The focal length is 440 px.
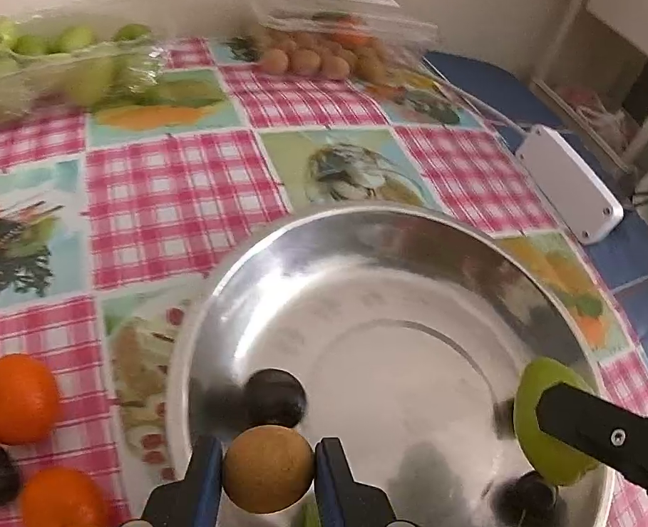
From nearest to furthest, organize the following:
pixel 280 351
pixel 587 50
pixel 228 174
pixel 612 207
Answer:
pixel 280 351 → pixel 228 174 → pixel 612 207 → pixel 587 50

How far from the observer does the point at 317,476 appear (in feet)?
0.332

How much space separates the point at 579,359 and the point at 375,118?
0.251m

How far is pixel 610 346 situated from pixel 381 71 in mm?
326

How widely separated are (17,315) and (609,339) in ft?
1.294

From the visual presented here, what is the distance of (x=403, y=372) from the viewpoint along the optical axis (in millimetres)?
223

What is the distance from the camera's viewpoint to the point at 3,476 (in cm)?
12.5

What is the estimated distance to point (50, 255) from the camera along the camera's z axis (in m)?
0.214

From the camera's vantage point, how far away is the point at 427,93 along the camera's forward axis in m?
0.441

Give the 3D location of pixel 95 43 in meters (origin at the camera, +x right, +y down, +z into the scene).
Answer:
(-0.203, -0.219, 0.338)

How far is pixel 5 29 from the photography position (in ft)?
0.879

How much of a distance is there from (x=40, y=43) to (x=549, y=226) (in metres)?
0.485

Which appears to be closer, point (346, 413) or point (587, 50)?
point (346, 413)

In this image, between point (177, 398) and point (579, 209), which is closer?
point (177, 398)

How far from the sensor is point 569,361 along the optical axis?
22.7 centimetres

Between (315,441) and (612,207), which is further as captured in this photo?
(612,207)

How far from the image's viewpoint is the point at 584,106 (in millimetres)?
545

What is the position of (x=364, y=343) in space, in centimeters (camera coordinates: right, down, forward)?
(2.2, 4.2, 22.7)

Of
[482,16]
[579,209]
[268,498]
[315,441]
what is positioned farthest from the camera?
[482,16]

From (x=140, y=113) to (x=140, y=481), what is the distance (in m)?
0.268

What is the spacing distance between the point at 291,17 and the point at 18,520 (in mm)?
387

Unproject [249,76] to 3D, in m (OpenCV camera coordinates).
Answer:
(-0.064, -0.178, 0.382)

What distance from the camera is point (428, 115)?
1.302 ft
